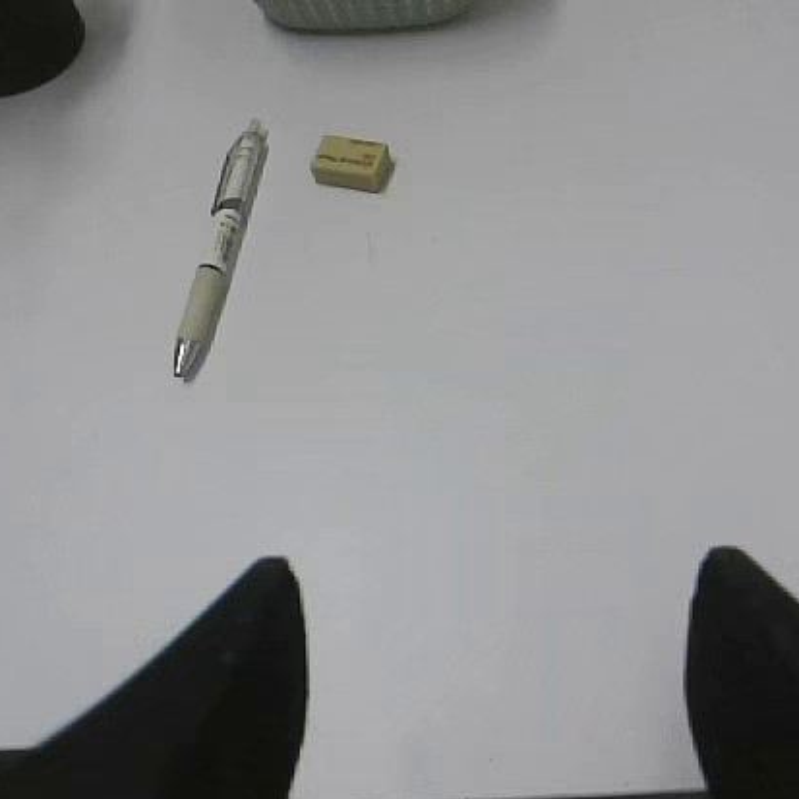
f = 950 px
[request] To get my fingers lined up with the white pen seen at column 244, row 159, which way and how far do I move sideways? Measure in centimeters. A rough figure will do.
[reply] 11 cm to the left
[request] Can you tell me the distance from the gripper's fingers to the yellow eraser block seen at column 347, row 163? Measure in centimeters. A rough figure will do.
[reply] 35 cm
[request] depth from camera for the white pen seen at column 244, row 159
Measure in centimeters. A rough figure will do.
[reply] 45 cm
